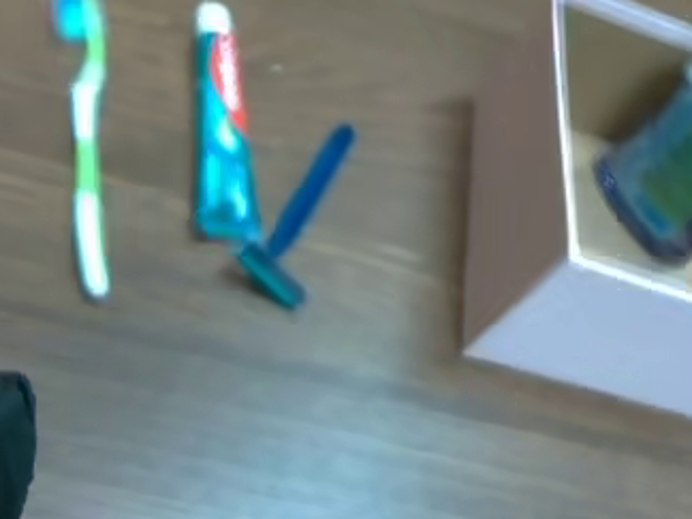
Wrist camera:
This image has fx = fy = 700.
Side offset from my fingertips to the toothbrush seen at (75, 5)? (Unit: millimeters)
168 millimeters left

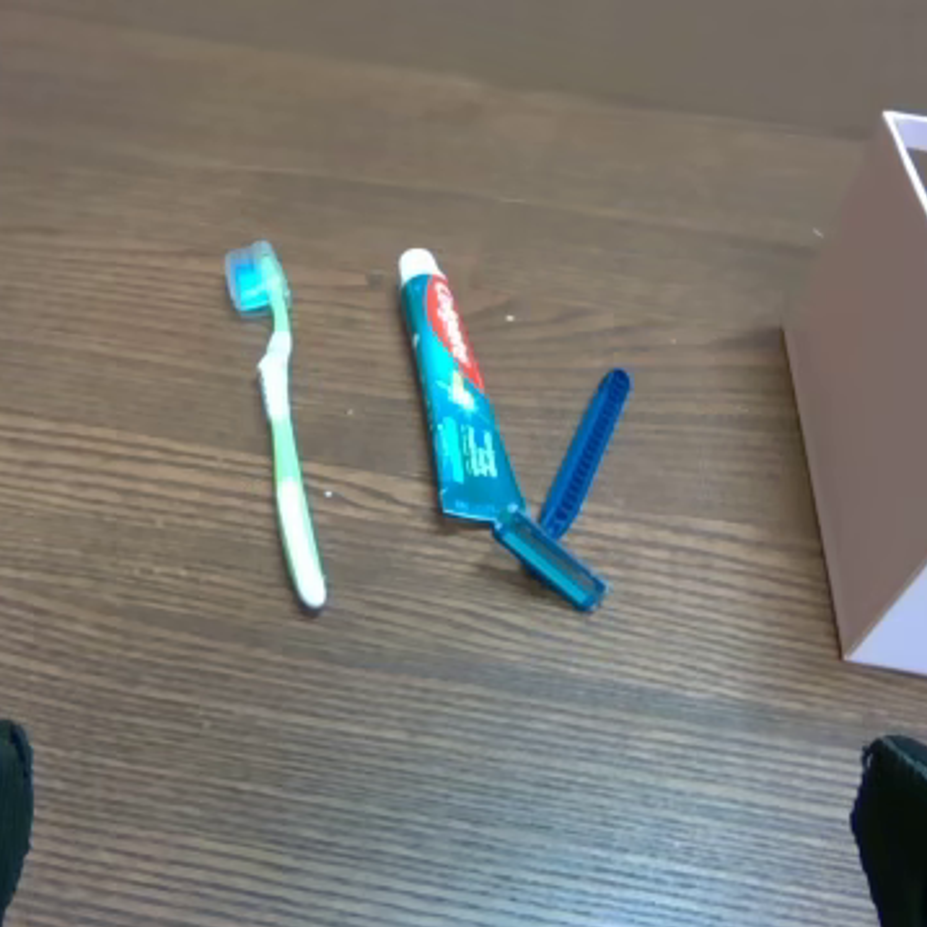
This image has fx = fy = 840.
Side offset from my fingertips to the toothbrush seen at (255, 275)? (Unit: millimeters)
86 millimeters left

